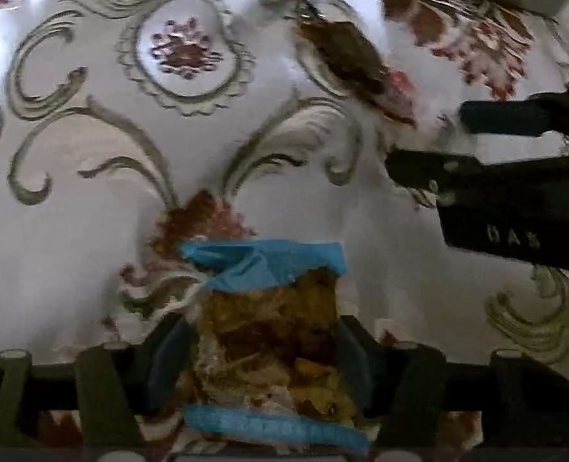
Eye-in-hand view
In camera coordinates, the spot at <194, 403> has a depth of 14.0cm.
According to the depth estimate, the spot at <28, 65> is 19.6cm from the camera.
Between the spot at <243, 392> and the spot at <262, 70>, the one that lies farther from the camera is the spot at <262, 70>.
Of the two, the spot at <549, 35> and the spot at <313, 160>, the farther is the spot at <549, 35>.
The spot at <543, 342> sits 19.0cm from the camera.
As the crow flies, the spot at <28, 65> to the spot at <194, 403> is 17.5cm.
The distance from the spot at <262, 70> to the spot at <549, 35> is 24.8cm.
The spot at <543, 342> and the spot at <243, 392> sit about 14.0cm from each other.
